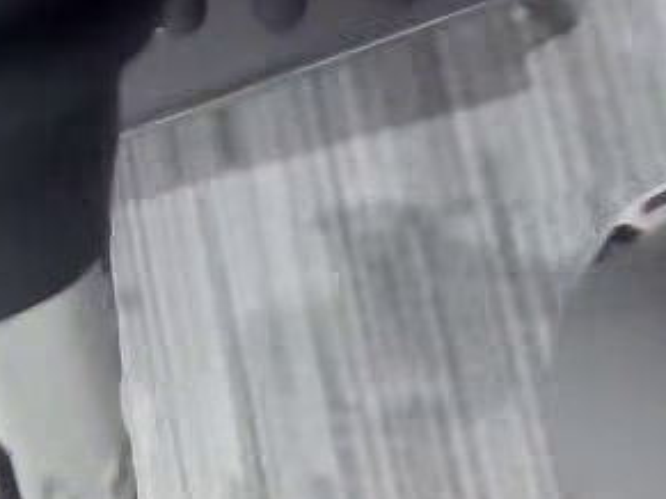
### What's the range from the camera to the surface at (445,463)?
70.4 centimetres.

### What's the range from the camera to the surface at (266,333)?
76.8 centimetres.

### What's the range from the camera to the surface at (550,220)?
66.3 centimetres.

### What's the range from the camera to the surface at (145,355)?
82.7 centimetres.

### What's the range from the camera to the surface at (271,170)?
76.2 centimetres.

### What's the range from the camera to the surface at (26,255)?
7.4 centimetres.

